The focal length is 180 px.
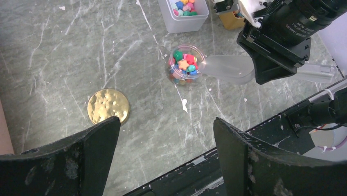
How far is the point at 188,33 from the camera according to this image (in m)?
0.481

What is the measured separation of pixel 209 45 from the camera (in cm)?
49.0

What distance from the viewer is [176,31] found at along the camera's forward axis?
18.14 inches

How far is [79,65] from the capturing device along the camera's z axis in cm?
38.1

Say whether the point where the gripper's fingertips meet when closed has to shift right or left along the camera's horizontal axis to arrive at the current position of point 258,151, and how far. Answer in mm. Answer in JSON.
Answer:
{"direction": "right", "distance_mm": 43}

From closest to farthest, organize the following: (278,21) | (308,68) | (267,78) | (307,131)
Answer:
(278,21)
(267,78)
(308,68)
(307,131)

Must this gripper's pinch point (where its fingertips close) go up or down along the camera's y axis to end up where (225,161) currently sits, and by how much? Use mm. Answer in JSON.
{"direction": "down", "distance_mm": 23}

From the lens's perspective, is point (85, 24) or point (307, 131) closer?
point (85, 24)

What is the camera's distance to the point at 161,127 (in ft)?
1.304

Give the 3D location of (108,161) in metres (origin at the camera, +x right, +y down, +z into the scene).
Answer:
(-0.045, 0.044, 0.124)

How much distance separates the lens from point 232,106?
0.462 m

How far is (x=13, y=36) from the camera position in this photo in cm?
36.0

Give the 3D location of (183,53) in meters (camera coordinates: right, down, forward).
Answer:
(0.026, -0.117, 0.449)

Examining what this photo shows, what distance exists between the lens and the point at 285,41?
0.233 meters

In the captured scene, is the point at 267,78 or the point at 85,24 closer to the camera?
the point at 267,78

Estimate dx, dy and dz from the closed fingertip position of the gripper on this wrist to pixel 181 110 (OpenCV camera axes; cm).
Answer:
(2.5, 0.9, 27.1)

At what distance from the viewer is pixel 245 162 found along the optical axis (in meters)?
0.083

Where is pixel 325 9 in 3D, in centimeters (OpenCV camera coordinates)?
(16.4, -9.6, 18.7)

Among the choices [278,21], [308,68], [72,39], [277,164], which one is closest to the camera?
[277,164]

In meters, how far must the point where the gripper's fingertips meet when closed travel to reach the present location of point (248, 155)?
0.080

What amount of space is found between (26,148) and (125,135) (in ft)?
0.583

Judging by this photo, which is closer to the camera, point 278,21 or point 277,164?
point 277,164

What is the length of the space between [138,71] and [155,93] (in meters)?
0.067

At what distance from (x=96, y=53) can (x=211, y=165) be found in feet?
1.207

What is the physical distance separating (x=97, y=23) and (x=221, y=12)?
0.999ft

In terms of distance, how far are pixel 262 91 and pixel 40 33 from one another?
567 mm

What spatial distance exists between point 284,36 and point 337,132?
20.14 inches
